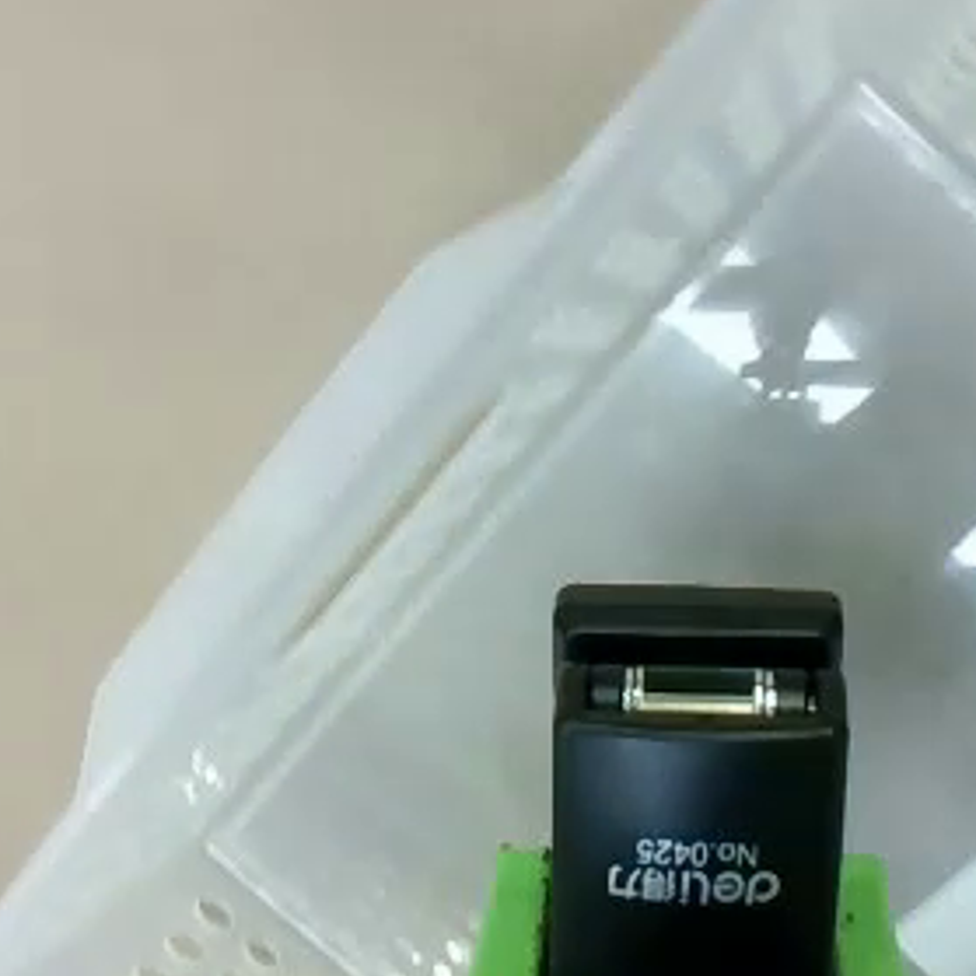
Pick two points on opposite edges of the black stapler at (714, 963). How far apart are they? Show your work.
Real size ~ 2.8 cm
Endpoints: (542, 958), (836, 968)
Size in pixels = sqrt((836 - 542)**2 + (968 - 958)**2) = 294 px
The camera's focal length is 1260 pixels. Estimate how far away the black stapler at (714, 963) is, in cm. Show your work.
Depth = focal length * real size / size in pixels = 1260 * 2.8 / 294 = 12.0 cm
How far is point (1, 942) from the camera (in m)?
0.170
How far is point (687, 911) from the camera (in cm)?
11.4
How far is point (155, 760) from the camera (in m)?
0.165
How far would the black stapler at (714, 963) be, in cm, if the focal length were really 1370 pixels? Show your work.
Depth = focal length * real size / size in pixels = 1370 * 2.8 / 294 = 13.0 cm
